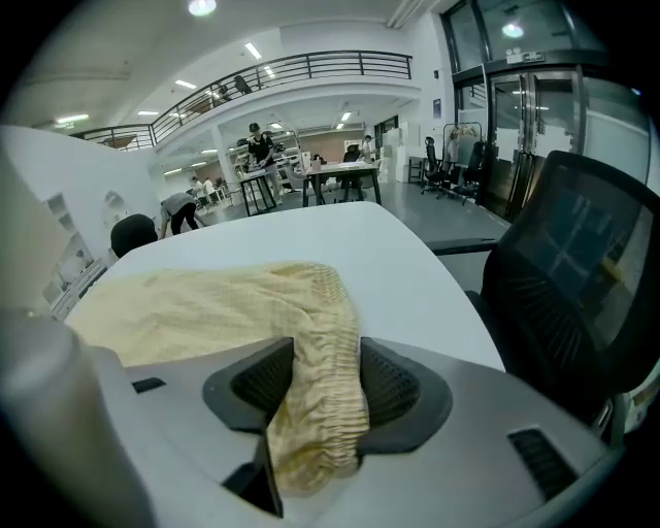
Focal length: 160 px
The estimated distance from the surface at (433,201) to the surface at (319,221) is 324 centimetres.
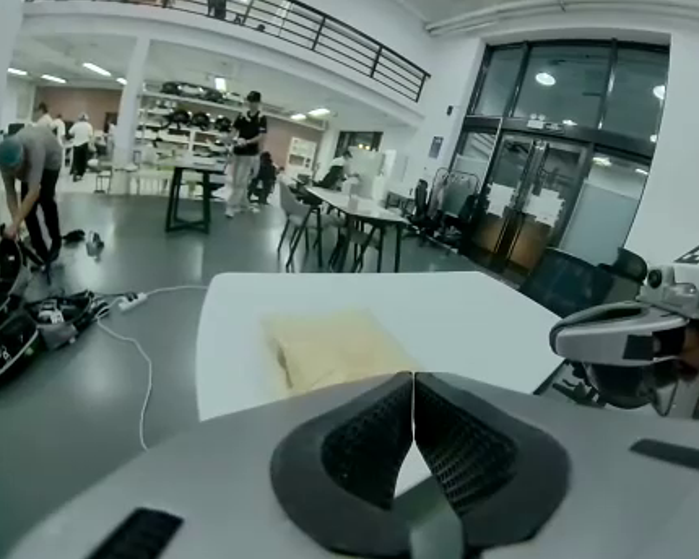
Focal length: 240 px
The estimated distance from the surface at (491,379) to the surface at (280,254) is 256 centimetres.
